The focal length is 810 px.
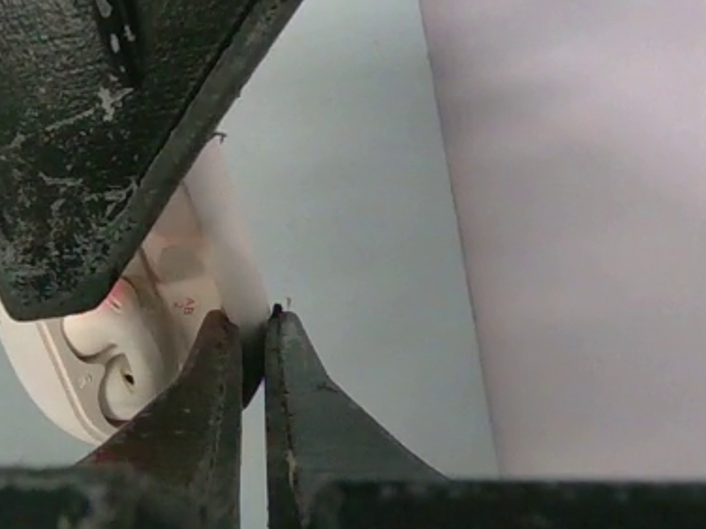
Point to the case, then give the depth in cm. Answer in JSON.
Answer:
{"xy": [83, 355], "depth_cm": 13.0}

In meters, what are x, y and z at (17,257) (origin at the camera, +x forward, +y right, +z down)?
(0.095, -0.041, -0.001)

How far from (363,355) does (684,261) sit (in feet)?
0.672

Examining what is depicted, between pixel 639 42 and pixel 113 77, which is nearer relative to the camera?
pixel 113 77

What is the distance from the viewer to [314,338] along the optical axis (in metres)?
0.507

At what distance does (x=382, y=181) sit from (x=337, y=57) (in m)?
0.090

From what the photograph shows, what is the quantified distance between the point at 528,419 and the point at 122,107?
562mm

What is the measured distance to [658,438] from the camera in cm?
54.7

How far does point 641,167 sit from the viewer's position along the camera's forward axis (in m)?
0.526

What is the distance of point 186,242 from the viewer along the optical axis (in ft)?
0.418

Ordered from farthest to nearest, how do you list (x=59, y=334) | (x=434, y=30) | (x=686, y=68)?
(x=434, y=30)
(x=686, y=68)
(x=59, y=334)

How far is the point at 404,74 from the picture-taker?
587 mm

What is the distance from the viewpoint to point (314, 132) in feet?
1.705

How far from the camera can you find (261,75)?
492 mm

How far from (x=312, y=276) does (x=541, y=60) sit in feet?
0.706

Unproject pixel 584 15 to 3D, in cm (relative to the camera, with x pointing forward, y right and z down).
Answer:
(53.2, 14.7, -16.0)

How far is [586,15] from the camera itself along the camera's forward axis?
20.88 inches

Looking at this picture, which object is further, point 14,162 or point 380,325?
point 380,325
